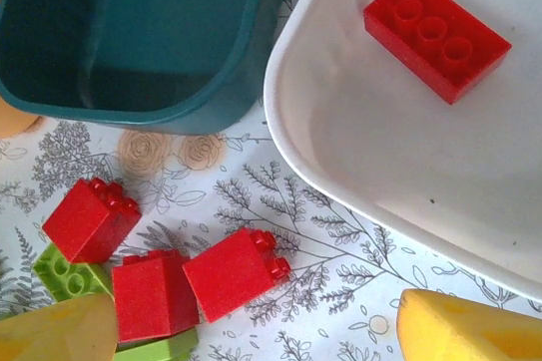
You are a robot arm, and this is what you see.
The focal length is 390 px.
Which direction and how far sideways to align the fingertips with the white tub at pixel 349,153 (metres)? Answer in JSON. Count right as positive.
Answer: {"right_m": 0.052}
